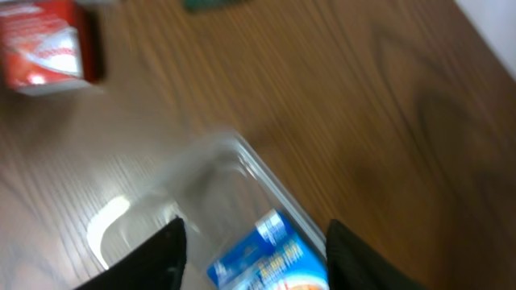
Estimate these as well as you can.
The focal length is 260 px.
* **alignment offset from the gripper's centerline to the box at (49, 64):** 0.206 m to the left; 0.037 m up
* **the box at (49, 64) depth from viewpoint:** 0.257 m
